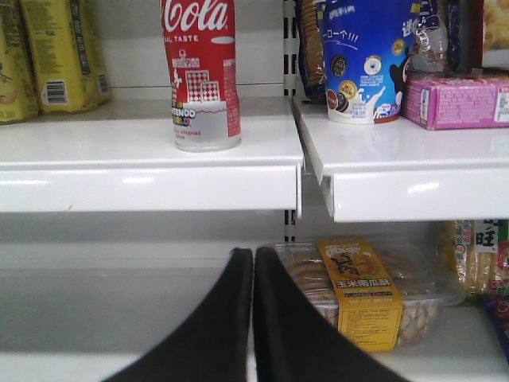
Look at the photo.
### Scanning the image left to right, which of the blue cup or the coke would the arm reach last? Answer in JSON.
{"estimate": "the blue cup"}

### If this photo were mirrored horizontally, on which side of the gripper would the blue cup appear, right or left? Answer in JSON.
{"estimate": "left"}

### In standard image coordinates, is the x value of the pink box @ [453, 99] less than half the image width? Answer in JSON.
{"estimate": "no"}

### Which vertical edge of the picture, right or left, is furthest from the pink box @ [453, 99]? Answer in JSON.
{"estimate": "left"}

